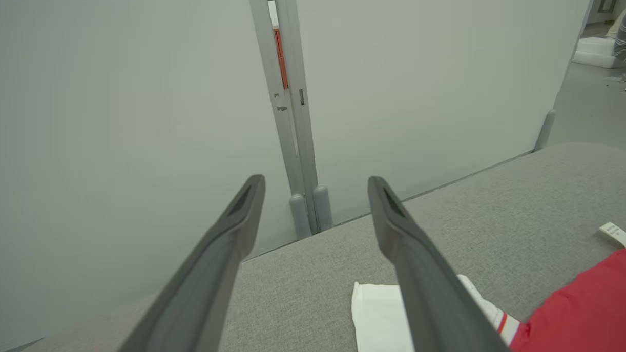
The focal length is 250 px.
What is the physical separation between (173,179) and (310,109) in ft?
1.072

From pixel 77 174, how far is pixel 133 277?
29.3 cm

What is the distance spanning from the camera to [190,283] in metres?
0.062

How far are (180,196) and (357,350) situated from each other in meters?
0.466

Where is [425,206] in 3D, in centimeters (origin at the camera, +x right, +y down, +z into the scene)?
(18.0, 4.8, 40.0)

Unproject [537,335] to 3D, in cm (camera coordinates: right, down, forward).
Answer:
(19.5, 13.9, 21.0)

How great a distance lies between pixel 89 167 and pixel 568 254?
743 millimetres

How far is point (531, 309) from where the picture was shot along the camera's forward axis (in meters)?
0.238

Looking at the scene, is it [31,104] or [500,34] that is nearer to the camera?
[31,104]

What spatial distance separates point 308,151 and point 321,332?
0.412 metres

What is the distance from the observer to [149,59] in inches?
15.79

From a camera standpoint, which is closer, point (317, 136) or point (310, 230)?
point (317, 136)

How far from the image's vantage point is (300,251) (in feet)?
1.137

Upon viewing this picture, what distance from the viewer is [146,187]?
50.1cm

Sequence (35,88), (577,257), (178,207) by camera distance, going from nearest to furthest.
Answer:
1. (577,257)
2. (35,88)
3. (178,207)

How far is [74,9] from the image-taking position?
1.104 feet

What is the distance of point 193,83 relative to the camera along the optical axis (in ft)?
1.450

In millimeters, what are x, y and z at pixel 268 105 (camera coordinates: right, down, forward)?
(-90, -145, 510)

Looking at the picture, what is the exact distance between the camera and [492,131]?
2.614ft

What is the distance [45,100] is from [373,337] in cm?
58.1

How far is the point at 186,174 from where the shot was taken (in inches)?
20.40

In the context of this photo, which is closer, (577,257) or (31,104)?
(577,257)

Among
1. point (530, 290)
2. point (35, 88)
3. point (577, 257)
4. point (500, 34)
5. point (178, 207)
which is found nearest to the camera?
point (530, 290)
